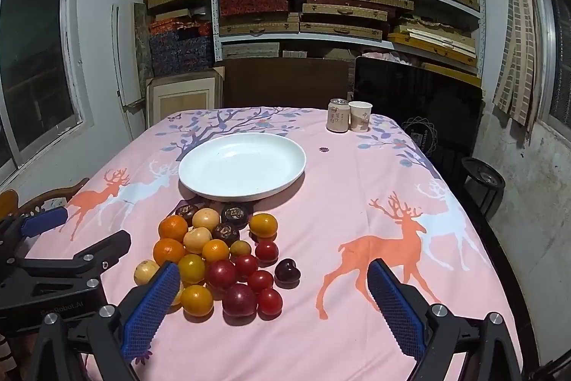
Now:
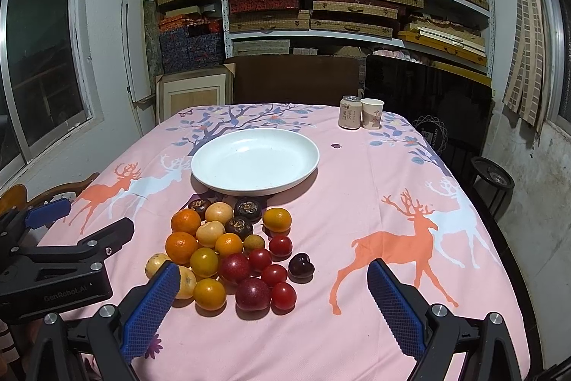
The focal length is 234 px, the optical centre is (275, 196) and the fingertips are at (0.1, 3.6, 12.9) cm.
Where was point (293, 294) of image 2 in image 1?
[279, 299]
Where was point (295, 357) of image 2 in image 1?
[282, 362]
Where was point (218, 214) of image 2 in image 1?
[205, 220]
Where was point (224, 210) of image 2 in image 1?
[210, 216]
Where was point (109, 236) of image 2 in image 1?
[105, 249]
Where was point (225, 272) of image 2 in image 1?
[212, 278]
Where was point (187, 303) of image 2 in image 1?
[175, 309]
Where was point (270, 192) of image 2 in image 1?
[256, 197]
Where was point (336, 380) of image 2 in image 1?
out of view
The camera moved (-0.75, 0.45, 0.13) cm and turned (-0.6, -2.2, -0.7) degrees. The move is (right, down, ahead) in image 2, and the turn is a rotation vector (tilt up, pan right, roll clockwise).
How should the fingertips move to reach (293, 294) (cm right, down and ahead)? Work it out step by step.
Same point in image 1: (279, 299)
Lens distortion: small
Without the rotation = (279, 299) rotated by (0.6, 2.2, 0.7) degrees = (287, 296)
Parallax in x = 287 - 293 = -6 px, too small to triangulate
Depth ≈ 23.7 cm
Right of the camera ≈ 1.9 cm
Down from the camera ≈ 10.6 cm
Offset = (right, down, depth) - fingertips = (1.9, 10.6, 23.7) - (0.1, 3.6, 12.9) = (1.8, 7.0, 10.8) cm
Between the fingers? no
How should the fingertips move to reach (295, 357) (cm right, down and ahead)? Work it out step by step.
Same point in image 1: (282, 362)
Lens distortion: too large to triangulate
Depth ≈ 19.3 cm
Right of the camera ≈ 2.0 cm
Down from the camera ≈ 16.1 cm
Offset = (right, down, depth) - fingertips = (2.0, 16.1, 19.3) - (0.1, 3.6, 12.9) = (1.9, 12.5, 6.4) cm
Between the fingers? no
